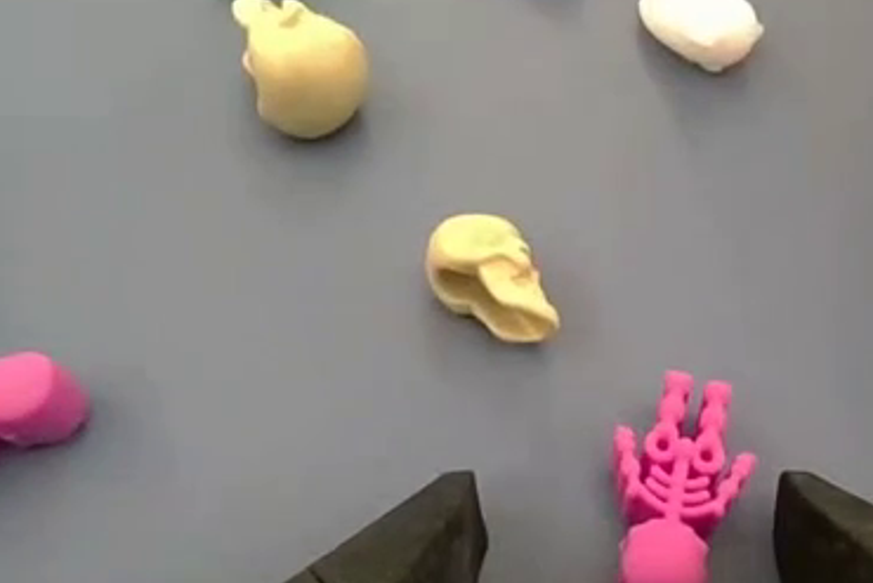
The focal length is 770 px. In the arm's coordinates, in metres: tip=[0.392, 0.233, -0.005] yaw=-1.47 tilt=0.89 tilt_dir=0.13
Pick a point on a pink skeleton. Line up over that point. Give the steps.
Pink skeleton: at (673, 496)
Going straight down, the gripper lands at: (629, 523)
Error right in the image ≈ 0.005 m
Error up in the image ≈ 0.000 m
Image right, in the arm's axes = (cos(yaw), sin(yaw)) = (cos(-1.47), sin(-1.47)) = (0.101, -0.995)
Image up, in the arm's axes = (-sin(yaw), cos(yaw)) = (0.995, 0.101)
Move = error right * image right + error up * image up = 0.005 * (0.101, -0.995) + 0.000 * (0.995, 0.101) = (0.001, -0.005) m
New position = tip + move = (0.392, 0.233) + (0.001, -0.005) = (0.393, 0.228) m
Distance to move = sqrt(0.001^2 + (-0.005)^2) = 0.005 m
Lined up before moving (within 0.02 m)? 0.005 < 0.02, so yes
